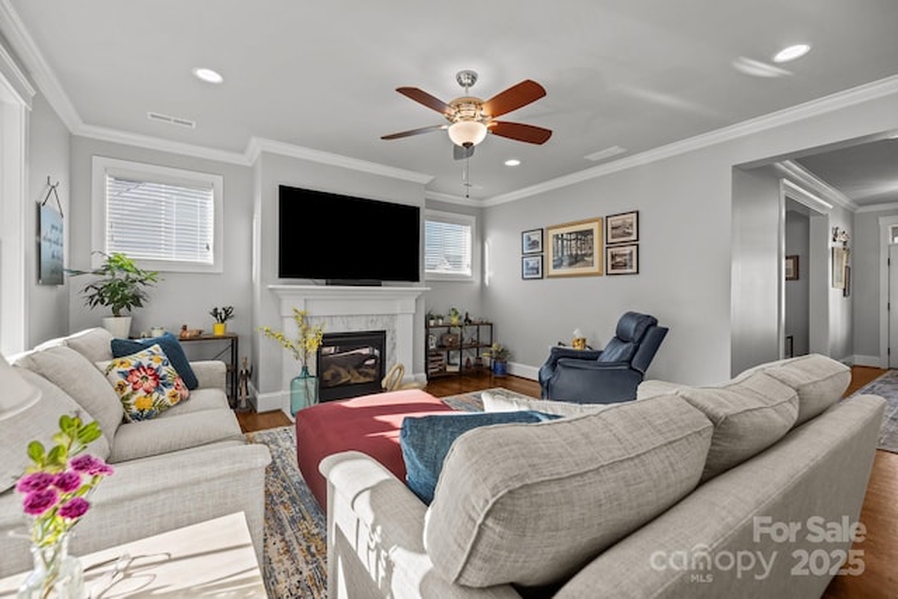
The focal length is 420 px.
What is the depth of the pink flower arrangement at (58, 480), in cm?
73.8
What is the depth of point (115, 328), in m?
3.483
